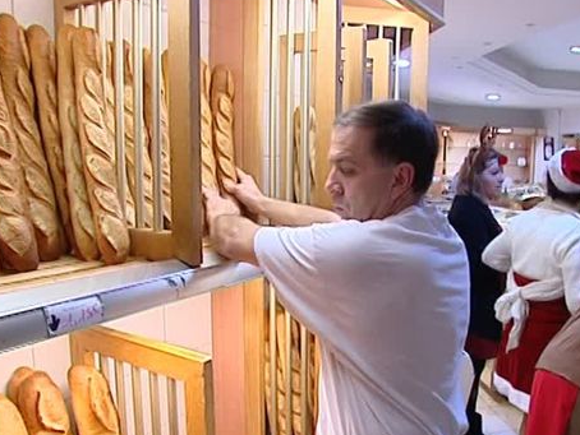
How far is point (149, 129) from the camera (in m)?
0.983
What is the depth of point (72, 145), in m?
0.929
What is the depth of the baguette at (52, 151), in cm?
94.1
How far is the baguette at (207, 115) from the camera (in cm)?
112.3
